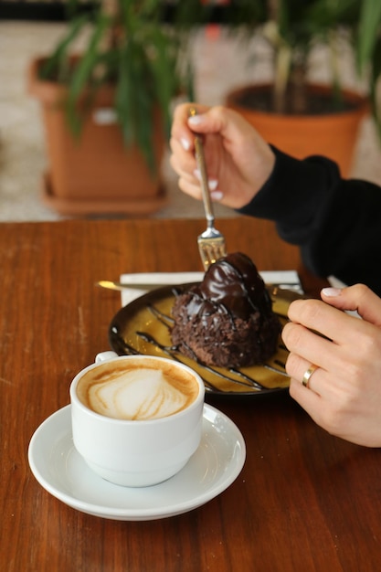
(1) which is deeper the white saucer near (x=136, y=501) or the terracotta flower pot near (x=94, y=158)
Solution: The terracotta flower pot is farther.
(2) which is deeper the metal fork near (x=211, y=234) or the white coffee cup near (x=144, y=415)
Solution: The metal fork is farther.
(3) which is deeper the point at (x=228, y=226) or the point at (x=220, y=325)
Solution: The point at (x=228, y=226) is farther.
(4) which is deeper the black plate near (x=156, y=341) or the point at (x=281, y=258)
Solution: The point at (x=281, y=258) is farther.
